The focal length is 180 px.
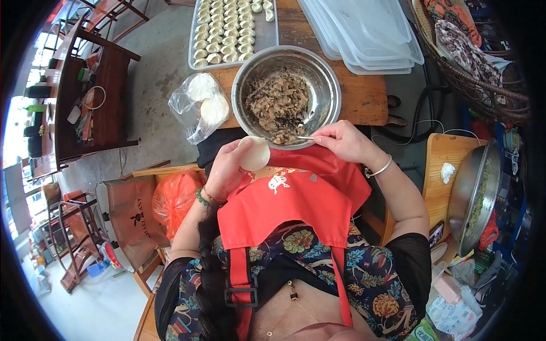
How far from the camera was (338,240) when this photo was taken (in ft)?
0.711

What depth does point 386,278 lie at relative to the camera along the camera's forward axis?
0.163 meters

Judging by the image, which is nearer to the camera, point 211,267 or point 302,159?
point 211,267

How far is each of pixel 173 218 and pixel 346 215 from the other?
1.748ft

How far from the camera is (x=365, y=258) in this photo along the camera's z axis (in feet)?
0.636

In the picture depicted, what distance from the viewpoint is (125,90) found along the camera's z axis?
0.853m

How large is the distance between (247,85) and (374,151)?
328mm

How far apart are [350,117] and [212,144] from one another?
16.18 inches

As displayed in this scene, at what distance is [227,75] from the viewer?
43.3cm

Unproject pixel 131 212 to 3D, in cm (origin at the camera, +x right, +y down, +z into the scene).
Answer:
(-54.8, 17.7, 50.8)

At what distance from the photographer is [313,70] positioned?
389mm

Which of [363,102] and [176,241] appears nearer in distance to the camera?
[176,241]

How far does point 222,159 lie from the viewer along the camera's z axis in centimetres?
32.1

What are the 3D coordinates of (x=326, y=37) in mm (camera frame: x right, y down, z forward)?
(137, -321, 328)

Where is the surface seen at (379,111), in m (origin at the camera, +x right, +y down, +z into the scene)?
(0.332, -0.175, 0.446)

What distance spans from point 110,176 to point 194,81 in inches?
61.25

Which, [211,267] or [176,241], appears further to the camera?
[176,241]

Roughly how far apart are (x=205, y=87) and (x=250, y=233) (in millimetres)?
352

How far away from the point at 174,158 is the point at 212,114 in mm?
811

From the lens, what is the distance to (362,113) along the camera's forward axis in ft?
1.463

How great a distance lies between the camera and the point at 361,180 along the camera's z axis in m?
0.488

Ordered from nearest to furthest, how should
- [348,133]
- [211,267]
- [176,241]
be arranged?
[211,267], [348,133], [176,241]

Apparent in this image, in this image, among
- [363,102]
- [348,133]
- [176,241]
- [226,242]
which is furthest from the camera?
[363,102]
